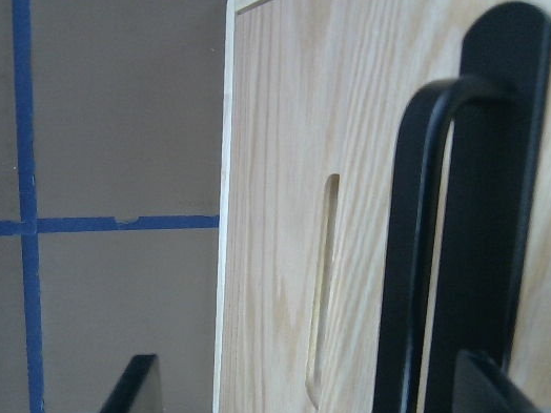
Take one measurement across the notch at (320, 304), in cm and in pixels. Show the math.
Physical size ≈ 12.1 cm
Edges: (311, 400), (333, 175)
Size in the image = √((333 - 311)² + (400 - 175)²) = 226 px
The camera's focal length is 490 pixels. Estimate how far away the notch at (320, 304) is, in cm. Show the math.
Distance = focal length · physical size / size in the image = 490 · 12.1 / 226 = 26.2 cm
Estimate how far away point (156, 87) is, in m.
0.333
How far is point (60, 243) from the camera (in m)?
0.331
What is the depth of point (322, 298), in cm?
25.2
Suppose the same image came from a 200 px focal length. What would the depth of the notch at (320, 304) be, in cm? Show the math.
Distance = focal length · physical size / size in the image = 200 · 12.1 / 226 = 10.7 cm
